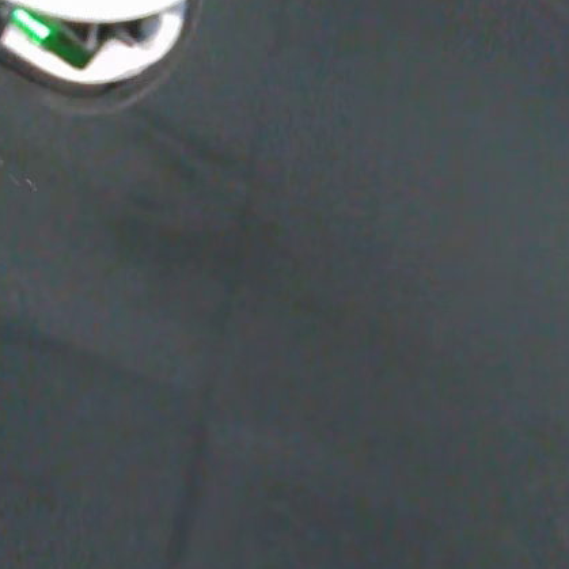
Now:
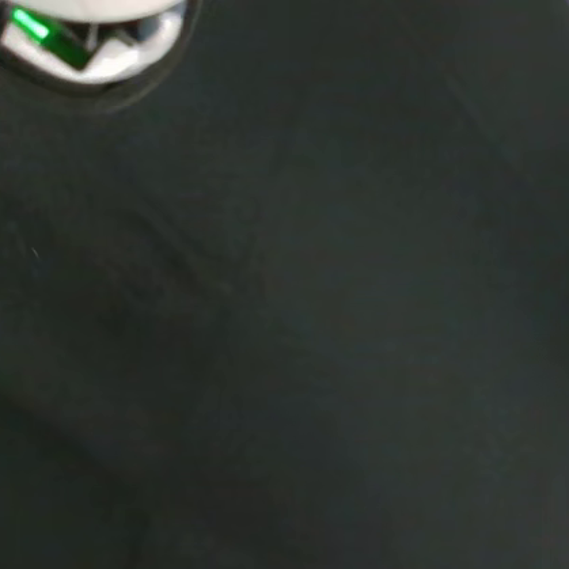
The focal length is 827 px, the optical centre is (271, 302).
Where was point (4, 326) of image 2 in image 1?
[15, 263]
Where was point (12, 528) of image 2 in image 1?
[64, 457]
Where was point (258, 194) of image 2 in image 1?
[261, 82]
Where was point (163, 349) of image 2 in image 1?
[187, 259]
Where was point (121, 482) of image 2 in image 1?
[168, 397]
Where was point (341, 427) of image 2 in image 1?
[393, 305]
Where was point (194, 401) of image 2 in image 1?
[230, 305]
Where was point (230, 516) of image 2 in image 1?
[288, 412]
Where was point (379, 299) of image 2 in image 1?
[414, 168]
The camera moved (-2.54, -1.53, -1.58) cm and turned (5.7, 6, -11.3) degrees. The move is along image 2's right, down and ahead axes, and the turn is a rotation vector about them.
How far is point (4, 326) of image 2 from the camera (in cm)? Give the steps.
In image 1: (15, 263)
Lens distortion: small
Corrected for the turn = (15, 263) rotated by (-5.7, -6, 11.3) degrees = (-77, 285)
Parallax in x = -77 - 4 = -81 px
Pixels from centre = -77 - 271 = -348 px
Depth = (focal length * move right - pixels from centre * move ahead) / parallax = (827 * (-2.54) - (-348) * (-1.58)) / (-81) = (-2100.58 - 549.84) / (-81) = -2650.42 / (-81) = 32.7 cm
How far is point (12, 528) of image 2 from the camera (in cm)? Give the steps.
In image 1: (64, 457)
Lens distortion: small
Corrected for the turn = (64, 457) rotated by (-5.7, -6, 11.3) degrees = (-73, 495)
Parallax in x = -73 - 12 = -85 px
Pixels from centre = -73 - 271 = -344 px
Depth = (focal length * move right - pixels from centre * move ahead) / parallax = (827 * (-2.54) - (-344) * (-1.58)) / (-85) = (-2100.58 - 543.52) / (-85) = -2644.1 / (-85) = 31.1 cm
